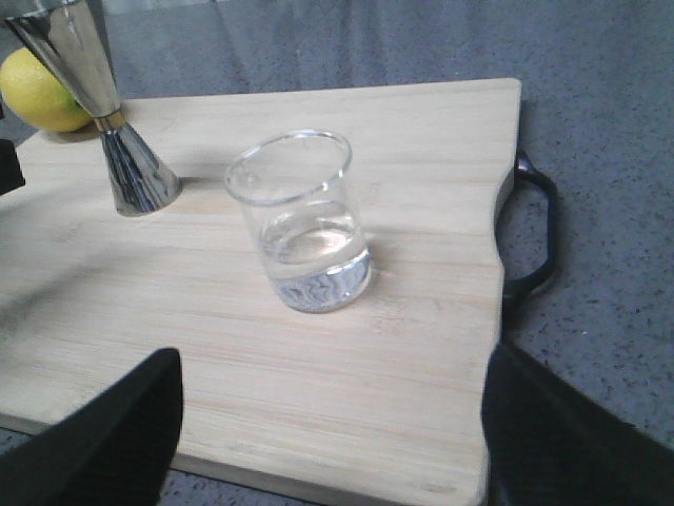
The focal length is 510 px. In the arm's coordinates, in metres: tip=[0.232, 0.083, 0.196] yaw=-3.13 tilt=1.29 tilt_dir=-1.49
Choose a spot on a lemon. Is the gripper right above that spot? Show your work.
Lemon: pixel (34, 94)
Where the gripper would land: (392, 499)
Offset right in the picture ≈ -0.212 m
Offset up in the picture ≈ 0.280 m
Picture right, in the arm's axes = (cos(yaw), sin(yaw)) = (cos(-3.13), sin(-3.13)) = (-1.000, -0.012)
Picture up, in the arm's axes = (-sin(yaw), cos(yaw)) = (0.012, -1.000)
Move = offset right * picture right + offset up * picture up = -0.212 * (-1.000, -0.012) + 0.280 * (0.012, -1.000) = (0.215, -0.277) m
Target = tip + move = (0.232, 0.083) + (0.215, -0.277) = (0.447, -0.194) m
Length of the move = sqrt(0.215^2 + (-0.277)^2) = 0.351 m
Lined up (within 0.02 m)? 0.351 >= 0.02, so no
